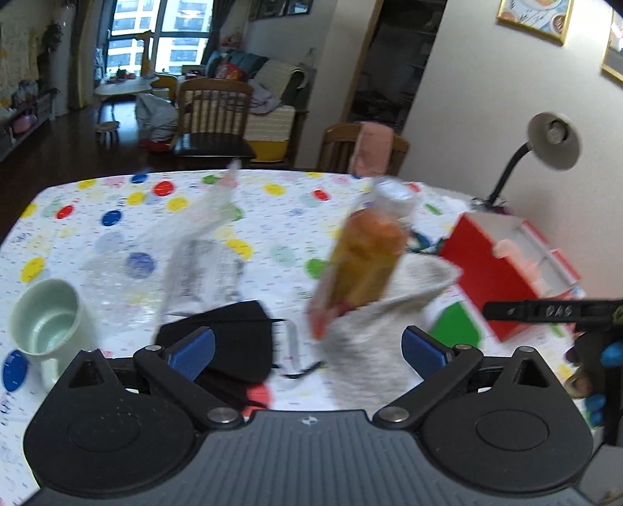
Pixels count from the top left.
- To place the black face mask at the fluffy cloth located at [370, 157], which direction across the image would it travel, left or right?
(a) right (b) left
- (a)
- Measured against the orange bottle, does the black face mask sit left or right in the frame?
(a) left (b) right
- (a)
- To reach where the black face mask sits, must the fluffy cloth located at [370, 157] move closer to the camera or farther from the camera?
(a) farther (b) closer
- (b)
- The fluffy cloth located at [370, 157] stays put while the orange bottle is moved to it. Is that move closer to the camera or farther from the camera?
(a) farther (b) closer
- (a)
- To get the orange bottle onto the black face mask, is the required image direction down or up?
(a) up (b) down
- (b)
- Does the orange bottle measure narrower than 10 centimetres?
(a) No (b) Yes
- (b)
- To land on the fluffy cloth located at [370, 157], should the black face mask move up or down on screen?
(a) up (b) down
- (a)
